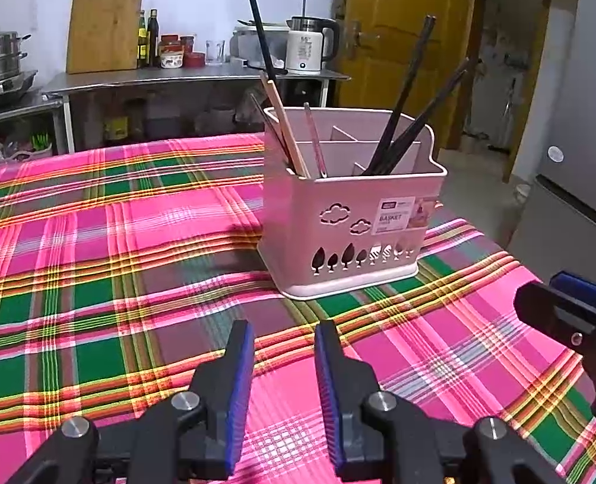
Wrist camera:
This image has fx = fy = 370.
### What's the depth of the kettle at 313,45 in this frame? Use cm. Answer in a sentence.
That's 128.2 centimeters.

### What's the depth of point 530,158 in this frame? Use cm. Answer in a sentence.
That's 256.1 centimeters.

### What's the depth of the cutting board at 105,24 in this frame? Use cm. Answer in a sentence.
That's 119.3 centimeters.

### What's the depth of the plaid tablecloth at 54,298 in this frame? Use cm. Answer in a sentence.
That's 26.8 centimeters.

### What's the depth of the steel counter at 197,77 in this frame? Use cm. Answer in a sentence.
That's 115.1 centimeters.

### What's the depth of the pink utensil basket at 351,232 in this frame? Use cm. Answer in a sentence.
That's 29.7 centimeters.

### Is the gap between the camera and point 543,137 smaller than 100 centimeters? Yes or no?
no

